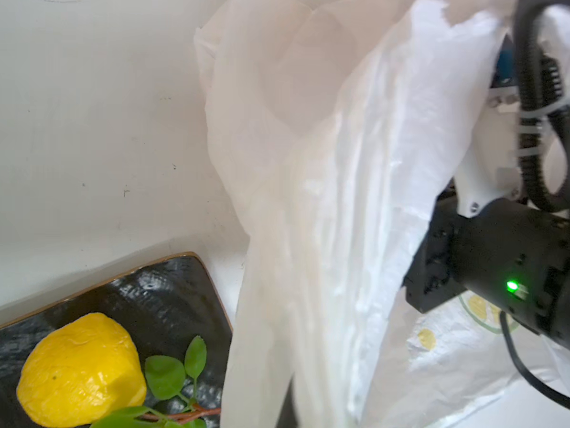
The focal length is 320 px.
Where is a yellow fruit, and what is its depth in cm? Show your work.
Position in the image: (83, 378)
Endpoints: (60, 328), (94, 420)
Size in pixels = √((94 - 60)² + (420 - 328)²) = 98 px
Actual size ≈ 5.0 cm
Depth = focal length · actual size / size in pixels = 320 · 5.0 / 98 = 16.3 cm
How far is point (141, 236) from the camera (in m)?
0.250
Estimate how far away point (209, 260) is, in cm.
26.4
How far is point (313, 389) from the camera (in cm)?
7.9
